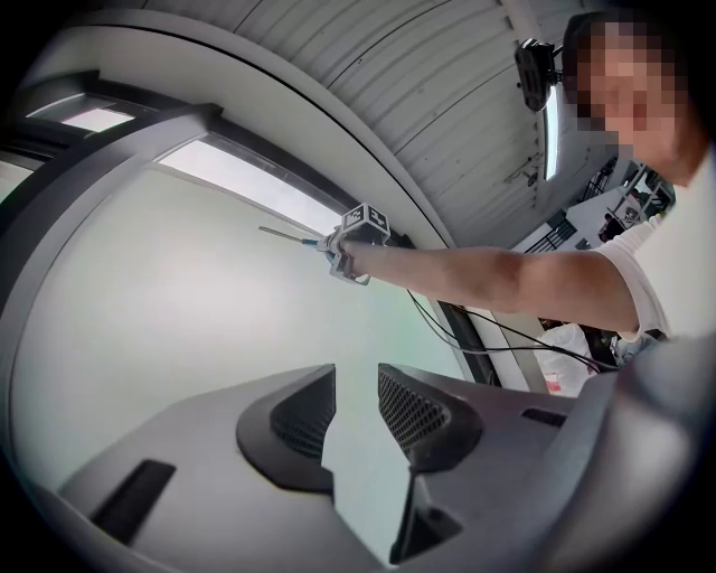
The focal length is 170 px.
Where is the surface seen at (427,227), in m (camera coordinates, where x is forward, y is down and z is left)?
(1.572, -0.559, -0.720)

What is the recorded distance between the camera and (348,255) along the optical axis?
35.3 cm

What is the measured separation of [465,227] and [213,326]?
2758 millimetres

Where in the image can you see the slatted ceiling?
(426, 80)

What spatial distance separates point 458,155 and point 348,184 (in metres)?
1.169

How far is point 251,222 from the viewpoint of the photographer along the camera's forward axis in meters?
0.414

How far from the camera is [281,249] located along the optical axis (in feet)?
1.463

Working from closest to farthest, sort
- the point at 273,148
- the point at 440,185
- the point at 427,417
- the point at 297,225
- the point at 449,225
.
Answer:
the point at 427,417, the point at 297,225, the point at 273,148, the point at 440,185, the point at 449,225

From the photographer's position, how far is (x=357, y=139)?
2.903ft

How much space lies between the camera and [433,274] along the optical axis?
0.236 metres

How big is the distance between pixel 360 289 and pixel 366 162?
864mm

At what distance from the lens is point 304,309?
1.273 feet

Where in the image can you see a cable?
(469, 348)

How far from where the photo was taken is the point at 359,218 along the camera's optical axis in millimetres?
323

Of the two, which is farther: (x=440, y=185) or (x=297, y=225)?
(x=440, y=185)

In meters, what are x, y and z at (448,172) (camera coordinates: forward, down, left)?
(1.377, -1.097, -0.912)

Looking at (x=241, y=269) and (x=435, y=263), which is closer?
(x=435, y=263)

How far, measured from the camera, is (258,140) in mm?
659

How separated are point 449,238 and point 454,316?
4.077ft
